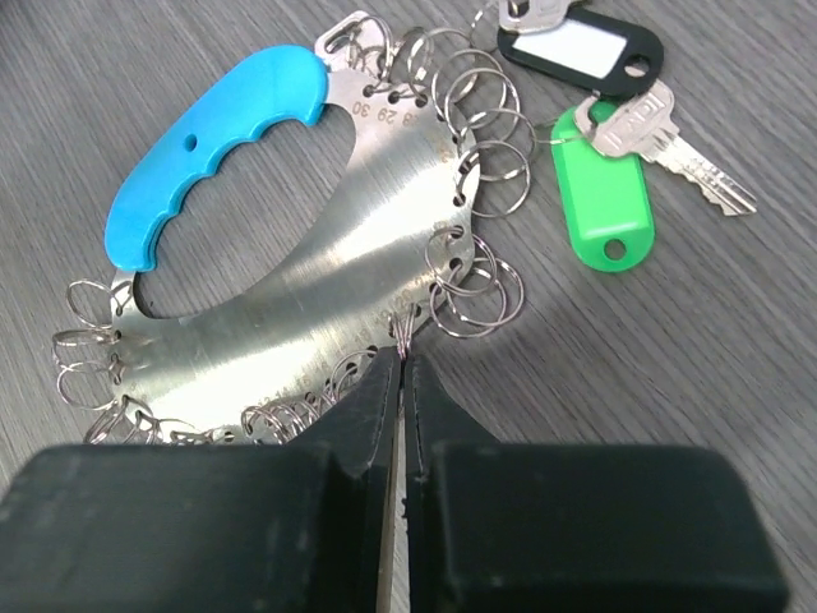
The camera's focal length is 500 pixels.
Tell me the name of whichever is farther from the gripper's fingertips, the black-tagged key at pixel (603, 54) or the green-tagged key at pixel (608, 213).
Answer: The black-tagged key
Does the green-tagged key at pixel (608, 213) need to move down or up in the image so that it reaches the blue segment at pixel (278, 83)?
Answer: Up
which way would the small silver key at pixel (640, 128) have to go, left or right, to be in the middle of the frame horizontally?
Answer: Left
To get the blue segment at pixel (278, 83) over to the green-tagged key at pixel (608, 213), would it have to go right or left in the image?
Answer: Right
